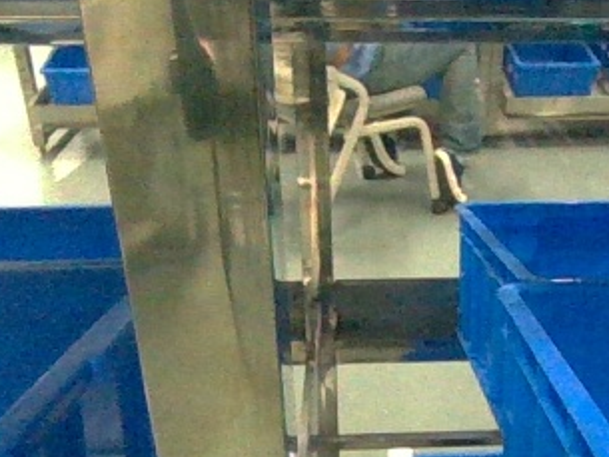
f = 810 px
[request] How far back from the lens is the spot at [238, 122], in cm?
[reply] 20.0
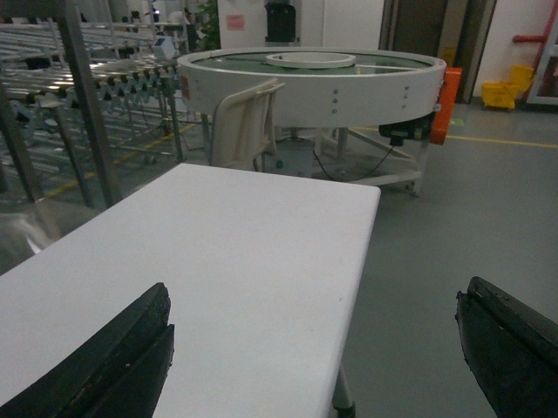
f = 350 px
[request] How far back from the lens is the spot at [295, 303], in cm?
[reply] 45.7
